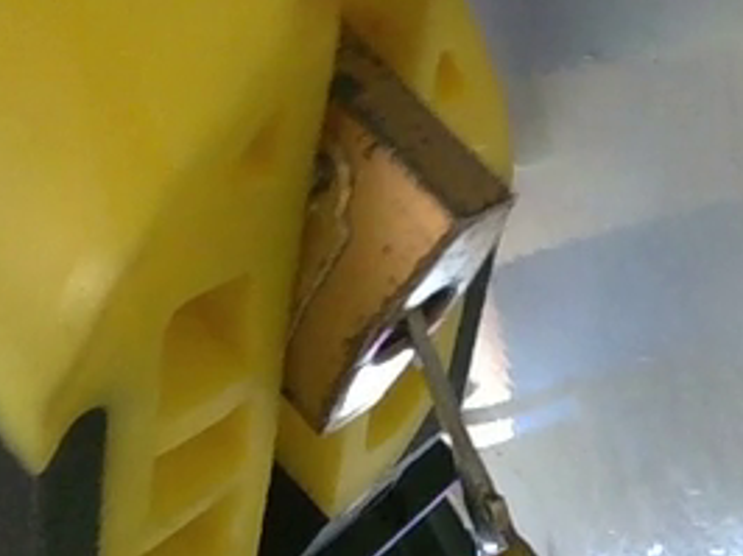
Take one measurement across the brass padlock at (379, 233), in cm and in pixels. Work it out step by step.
Real size: about 1.6 cm
Edges: (307, 220), (486, 254)
Size in the image = sqrt((486 - 307)^2 + (254 - 220)^2) = 182 px
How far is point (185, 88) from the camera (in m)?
0.074
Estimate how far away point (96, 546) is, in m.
0.081
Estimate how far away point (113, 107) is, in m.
0.074
